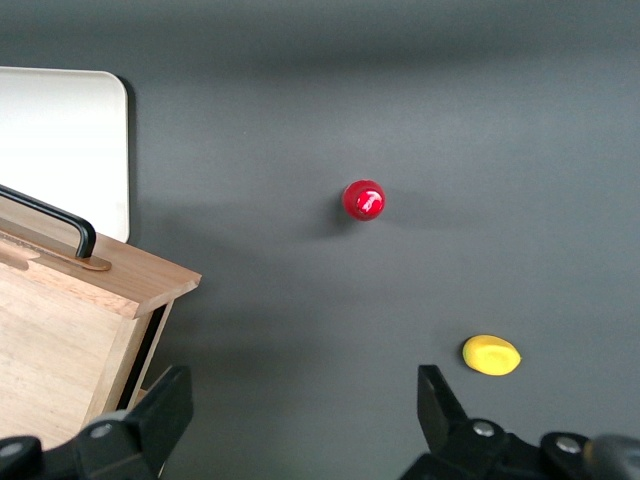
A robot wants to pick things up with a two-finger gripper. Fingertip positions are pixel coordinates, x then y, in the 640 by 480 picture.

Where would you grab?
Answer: [[489, 376], [490, 326]]

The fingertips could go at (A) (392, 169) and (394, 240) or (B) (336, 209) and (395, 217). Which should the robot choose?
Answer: B

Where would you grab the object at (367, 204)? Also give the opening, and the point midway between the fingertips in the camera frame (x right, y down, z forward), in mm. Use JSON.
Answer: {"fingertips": [[343, 203], [390, 204]], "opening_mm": 53, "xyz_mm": [48, -42, 440]}

